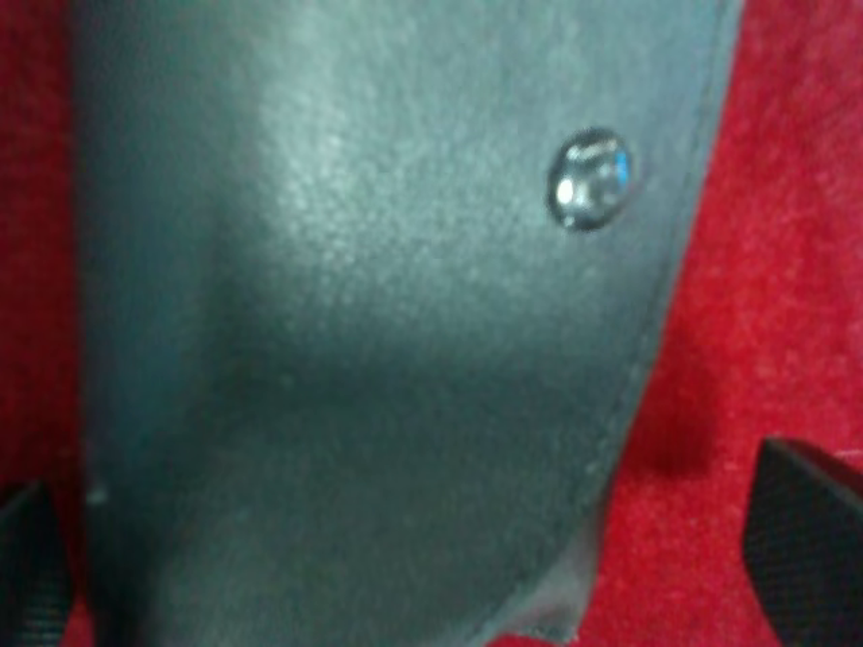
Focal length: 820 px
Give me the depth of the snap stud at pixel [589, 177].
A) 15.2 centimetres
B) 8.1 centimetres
B)
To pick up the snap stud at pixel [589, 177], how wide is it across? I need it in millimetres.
10 millimetres.
